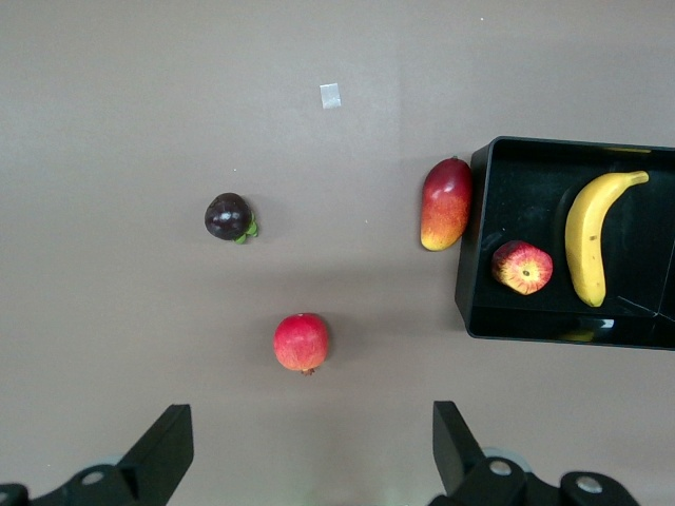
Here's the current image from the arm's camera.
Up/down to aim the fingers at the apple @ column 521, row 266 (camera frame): up
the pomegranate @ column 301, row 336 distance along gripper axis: 37.3 centimetres
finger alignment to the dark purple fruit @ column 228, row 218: 13.4 centimetres left / 8.0 centimetres up
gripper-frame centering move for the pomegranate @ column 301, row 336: 4.3 centimetres left / 7.6 centimetres down
